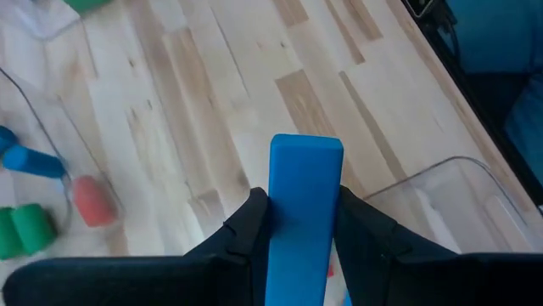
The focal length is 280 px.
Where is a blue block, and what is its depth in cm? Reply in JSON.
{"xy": [23, 160], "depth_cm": 32.2}
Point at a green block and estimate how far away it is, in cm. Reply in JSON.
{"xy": [29, 215], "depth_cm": 33.7}
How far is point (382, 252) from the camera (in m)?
0.06
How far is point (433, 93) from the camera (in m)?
0.38
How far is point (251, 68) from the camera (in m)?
0.40
